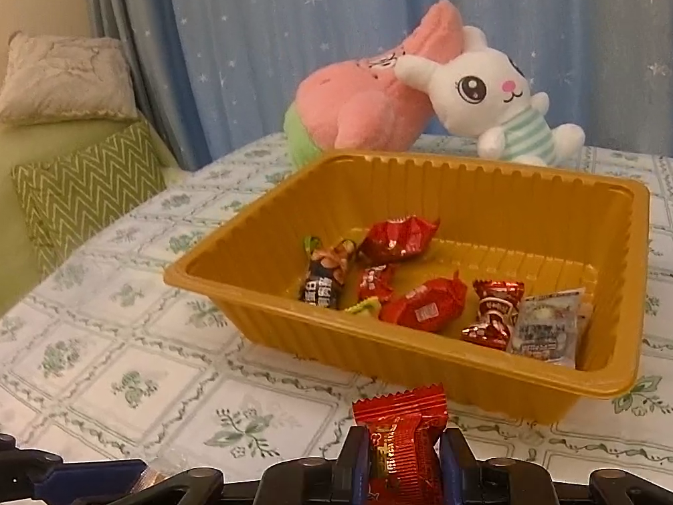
Input: Which item needs a wide doorway for the arm to carry it through, the orange plastic tray at x=552, y=230 or the red-wrapped snack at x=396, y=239?
A) the orange plastic tray
B) the red-wrapped snack
Output: A
Input: If both were equally far from the lens, would the red-wrapped snack block more of the view behind it than the orange plastic tray at x=552, y=230?
A) yes
B) no
Output: B
Input: A puck slides from the white bunny plush at x=481, y=97 horizontally toward the left border of the image. Will it go over the image's central vertical line?
A) yes
B) no
Output: A
Input: If you covered the left half of this photo with your hand, would most of the white bunny plush at x=481, y=97 still be visible?
A) no
B) yes
Output: B
Input: If the picture were mirrored top-to-bottom, would the pink plush at x=355, y=103 then sit nearer the bottom edge than the red-wrapped snack?
A) yes
B) no
Output: A
Input: In a coordinate system for this image where y increases upward, would the pink plush at x=355, y=103 get a lower y value than the red-wrapped snack?
A) yes
B) no
Output: B
